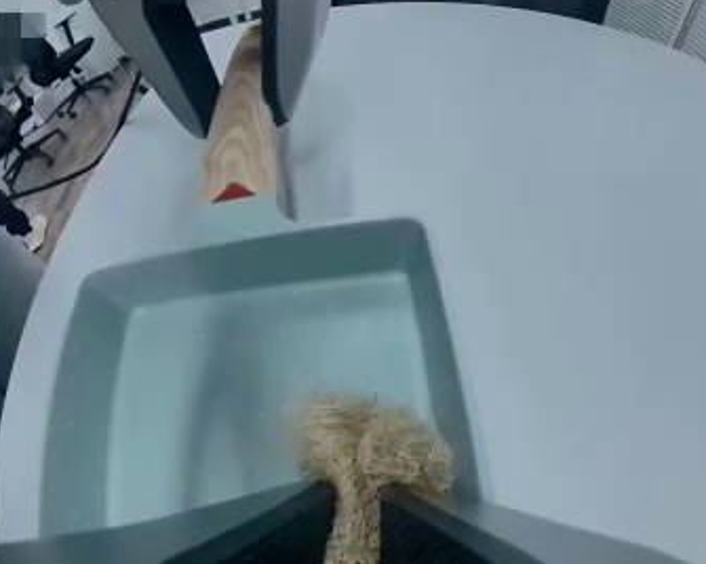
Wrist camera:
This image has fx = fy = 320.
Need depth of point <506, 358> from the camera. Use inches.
Roughly 4.6 in
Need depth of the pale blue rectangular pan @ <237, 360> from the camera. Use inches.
Roughly 5.1 in
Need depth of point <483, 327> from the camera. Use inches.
Roughly 5.0 in
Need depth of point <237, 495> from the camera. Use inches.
Roughly 3.9 in
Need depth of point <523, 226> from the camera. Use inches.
Roughly 6.0 in
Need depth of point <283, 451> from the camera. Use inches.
Roughly 4.3 in
